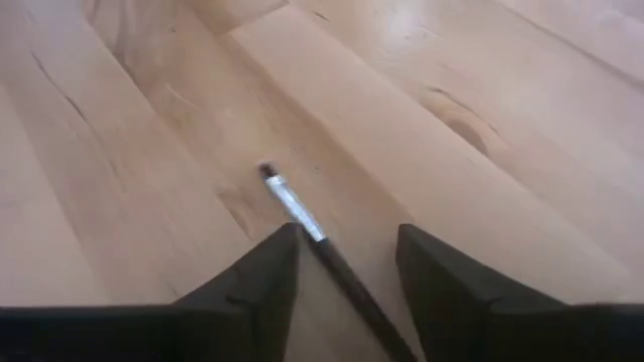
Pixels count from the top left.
Q1. Estimate the camera's range to point [292, 163]. Give it in cm.
A1. 11.2cm

Q2. Estimate the camera's range to point [428, 336]. Give it in cm.
A2. 8.4cm

Q3. Estimate the camera's range to point [110, 295]. Give it in cm.
A3. 9.0cm

